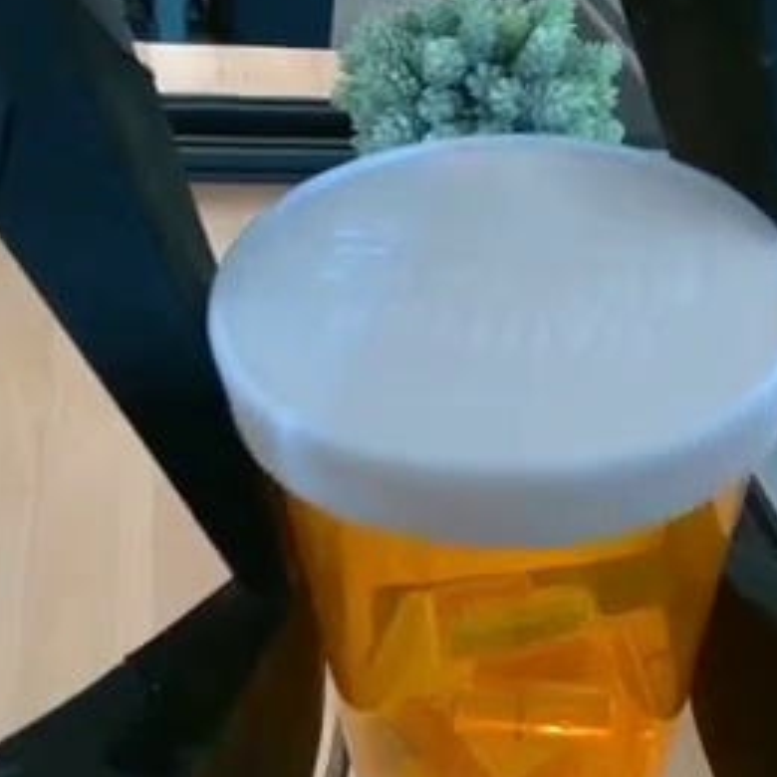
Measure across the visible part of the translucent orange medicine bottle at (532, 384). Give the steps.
Actual span ≈ 7.0 cm
Edges: (450, 142), (662, 768)
Span in the image = √((662 - 450)² + (768 - 142)²) = 661 px
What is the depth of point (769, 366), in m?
0.075
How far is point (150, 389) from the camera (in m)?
0.087
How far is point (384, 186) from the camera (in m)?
0.096
